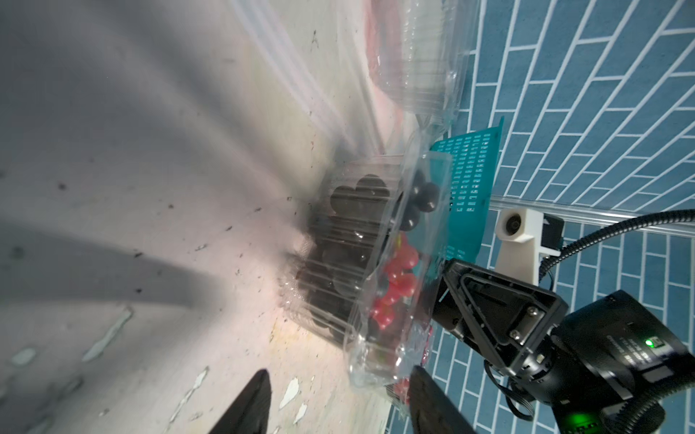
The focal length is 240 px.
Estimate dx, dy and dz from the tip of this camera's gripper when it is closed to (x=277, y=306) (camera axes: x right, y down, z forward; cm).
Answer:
(-3.7, -0.9, 4.7)

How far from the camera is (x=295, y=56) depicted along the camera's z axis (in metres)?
0.117

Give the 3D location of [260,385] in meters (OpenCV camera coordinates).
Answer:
(-0.026, 0.048, 0.081)

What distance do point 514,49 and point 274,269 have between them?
48.9 centimetres

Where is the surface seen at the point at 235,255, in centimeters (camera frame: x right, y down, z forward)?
(-4.7, 1.0, 10.9)

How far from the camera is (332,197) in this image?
161 millimetres

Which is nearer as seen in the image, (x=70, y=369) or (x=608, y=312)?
(x=70, y=369)

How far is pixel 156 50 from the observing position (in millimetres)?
70

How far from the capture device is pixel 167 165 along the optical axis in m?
0.079

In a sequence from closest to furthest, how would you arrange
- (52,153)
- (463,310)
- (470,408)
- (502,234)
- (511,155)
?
(52,153) < (463,310) < (502,234) < (511,155) < (470,408)

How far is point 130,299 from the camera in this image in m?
0.077

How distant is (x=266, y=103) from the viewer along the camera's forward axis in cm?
10.8

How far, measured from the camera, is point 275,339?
148 mm

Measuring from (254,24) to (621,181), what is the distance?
2.671ft

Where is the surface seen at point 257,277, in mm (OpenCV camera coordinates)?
(-42, 22, 125)

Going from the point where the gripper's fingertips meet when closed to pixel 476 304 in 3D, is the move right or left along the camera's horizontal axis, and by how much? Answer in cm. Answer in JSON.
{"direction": "right", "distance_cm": 11.3}

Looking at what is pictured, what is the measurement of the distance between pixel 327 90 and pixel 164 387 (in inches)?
6.10

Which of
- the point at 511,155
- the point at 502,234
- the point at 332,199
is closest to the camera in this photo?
the point at 332,199

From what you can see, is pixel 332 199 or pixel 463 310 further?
pixel 463 310

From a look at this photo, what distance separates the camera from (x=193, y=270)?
0.094 metres

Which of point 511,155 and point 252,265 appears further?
point 511,155

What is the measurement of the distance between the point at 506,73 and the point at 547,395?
1.481ft

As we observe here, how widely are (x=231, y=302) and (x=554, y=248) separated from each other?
0.256m

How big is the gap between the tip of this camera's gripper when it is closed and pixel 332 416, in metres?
0.220

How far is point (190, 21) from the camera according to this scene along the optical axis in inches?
3.01

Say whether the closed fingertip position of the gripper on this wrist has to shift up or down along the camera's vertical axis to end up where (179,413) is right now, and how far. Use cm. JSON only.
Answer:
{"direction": "down", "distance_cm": 2.0}

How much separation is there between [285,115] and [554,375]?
28.3 cm
